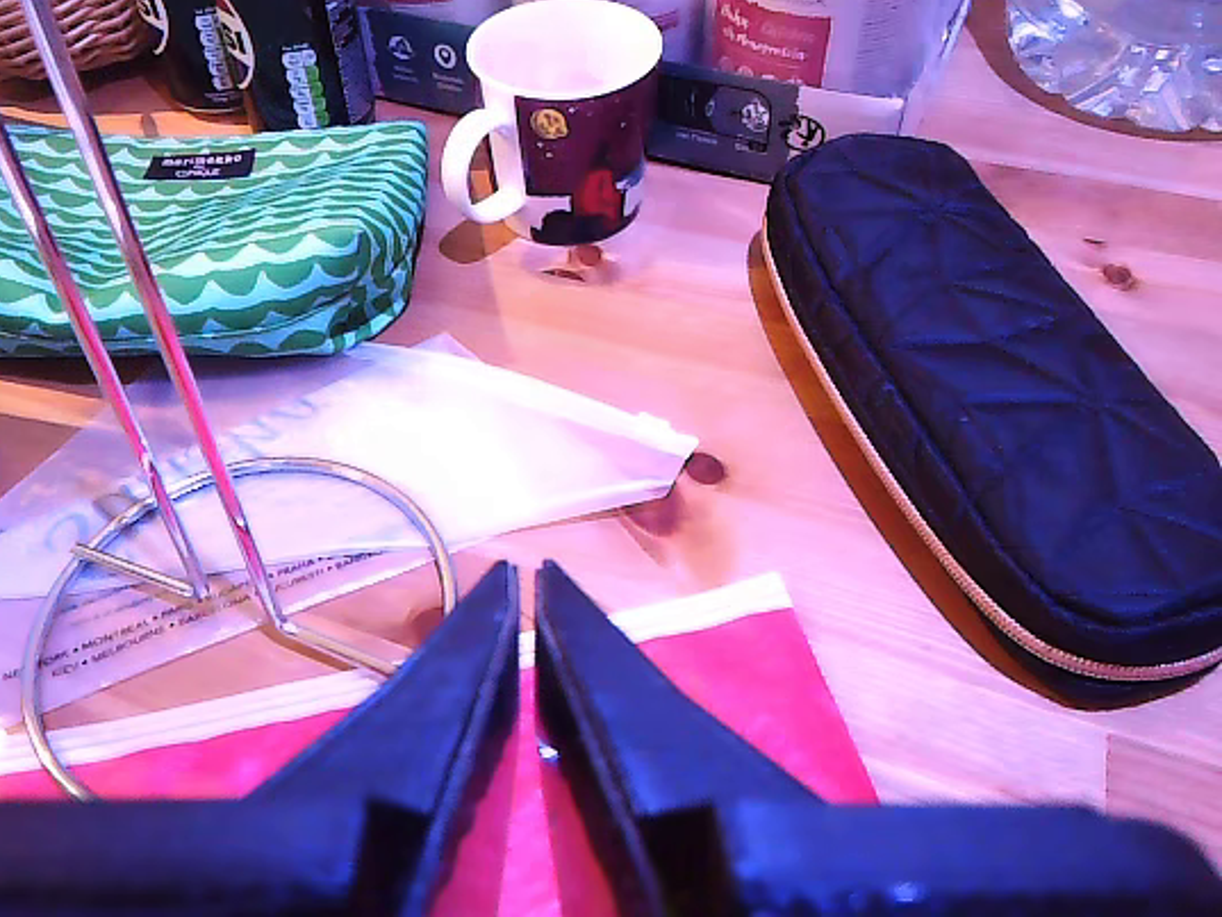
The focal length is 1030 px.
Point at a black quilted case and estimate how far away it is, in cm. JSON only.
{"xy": [995, 392], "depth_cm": 32.5}
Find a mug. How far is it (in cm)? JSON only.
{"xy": [567, 114], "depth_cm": 40.8}
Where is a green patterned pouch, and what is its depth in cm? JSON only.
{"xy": [176, 237], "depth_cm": 43.2}
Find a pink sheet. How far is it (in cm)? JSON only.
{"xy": [781, 704], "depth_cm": 30.3}
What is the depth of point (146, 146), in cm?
50.3
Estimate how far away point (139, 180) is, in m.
0.486
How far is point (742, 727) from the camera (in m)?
0.298
